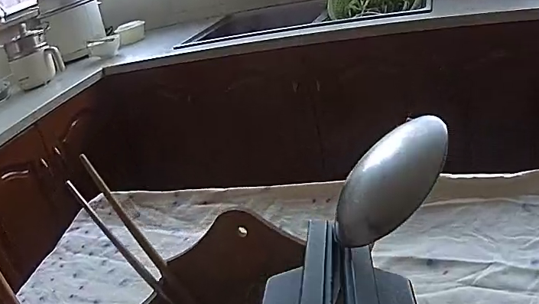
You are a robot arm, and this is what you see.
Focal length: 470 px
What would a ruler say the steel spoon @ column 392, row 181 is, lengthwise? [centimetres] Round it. 4
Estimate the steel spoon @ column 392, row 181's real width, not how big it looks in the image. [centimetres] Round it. 2
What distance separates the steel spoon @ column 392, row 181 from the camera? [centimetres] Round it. 10
